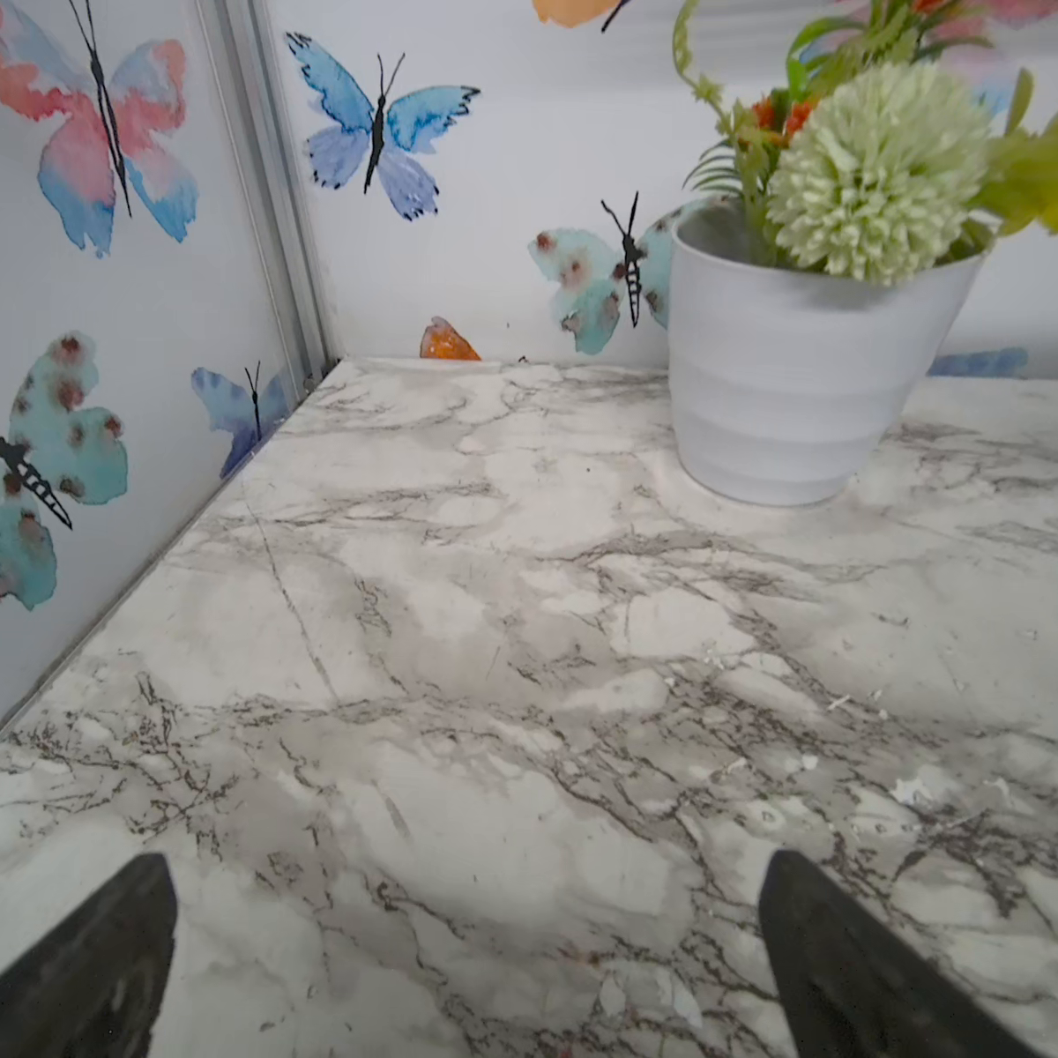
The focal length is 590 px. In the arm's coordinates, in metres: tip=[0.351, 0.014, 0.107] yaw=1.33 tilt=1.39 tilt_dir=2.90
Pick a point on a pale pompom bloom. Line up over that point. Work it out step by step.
Pale pompom bloom: pixel (882, 174)
Going straight down, the gripper lands: below the picture
Gap right in the picture ≈ 0.143 m
Gap up in the picture ≈ 0.173 m
Picture right, in the arm's axes = (cos(yaw), sin(yaw)) = (cos(1.33), sin(1.33)) = (0.238, 0.971)
Picture up, in the arm's axes = (-sin(yaw), cos(yaw)) = (-0.971, 0.238)
Move = gap right × picture right + gap up × picture up = 0.143 × (0.238, 0.971) + 0.173 × (-0.971, 0.238) = (-0.134, 0.180) m
New position = tip + move = (0.351, 0.014) + (-0.134, 0.180) = (0.217, 0.194) m
Length of the move = √((-0.134)² + 0.180²) = 0.224 m
Lined up before moving (within 0.02 m)? 0.224 ≥ 0.02, so no
